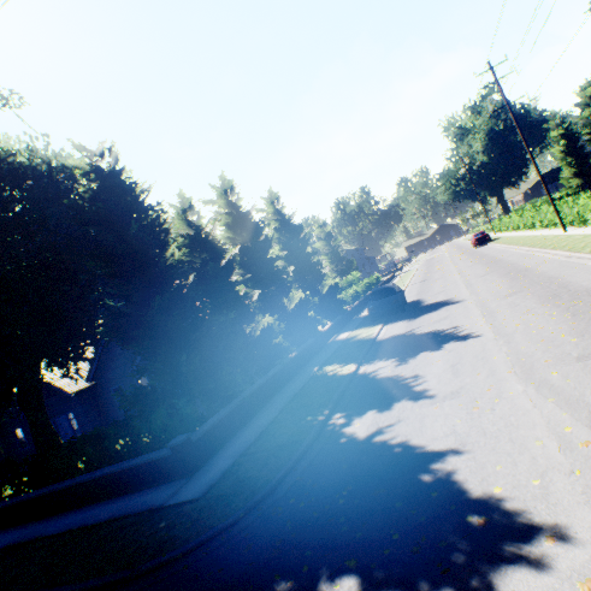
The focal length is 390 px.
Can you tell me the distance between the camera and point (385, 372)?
37.5ft

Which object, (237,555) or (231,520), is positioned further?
(231,520)

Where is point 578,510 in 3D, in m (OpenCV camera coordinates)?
(2.81, 2.13, 3.81)

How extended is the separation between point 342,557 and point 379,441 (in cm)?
280

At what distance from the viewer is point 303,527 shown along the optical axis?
5.62m

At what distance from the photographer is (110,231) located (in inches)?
501

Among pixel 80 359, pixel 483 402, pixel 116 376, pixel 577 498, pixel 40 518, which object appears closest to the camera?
pixel 577 498

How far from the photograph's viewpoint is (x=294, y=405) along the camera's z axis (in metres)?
11.9

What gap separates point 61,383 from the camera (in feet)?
77.2

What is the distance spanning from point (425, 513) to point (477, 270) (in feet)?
76.1

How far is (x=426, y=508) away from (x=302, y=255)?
22.5 metres

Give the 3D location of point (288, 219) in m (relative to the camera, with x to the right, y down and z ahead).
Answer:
(-0.49, -5.30, 26.69)

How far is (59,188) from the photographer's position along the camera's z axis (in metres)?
14.7

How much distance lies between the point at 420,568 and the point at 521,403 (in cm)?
346

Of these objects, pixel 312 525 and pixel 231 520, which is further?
pixel 231 520

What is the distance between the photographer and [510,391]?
6831 mm

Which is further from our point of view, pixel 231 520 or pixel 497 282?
pixel 497 282

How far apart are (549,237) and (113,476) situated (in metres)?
26.9

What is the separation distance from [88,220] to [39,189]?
3.68 meters

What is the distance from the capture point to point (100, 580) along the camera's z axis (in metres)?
6.59

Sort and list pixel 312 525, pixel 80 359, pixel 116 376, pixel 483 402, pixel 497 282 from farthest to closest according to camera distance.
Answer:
pixel 116 376
pixel 497 282
pixel 80 359
pixel 483 402
pixel 312 525

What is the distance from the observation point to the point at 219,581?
5285mm

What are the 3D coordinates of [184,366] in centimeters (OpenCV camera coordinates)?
(-329, 210, 1167)
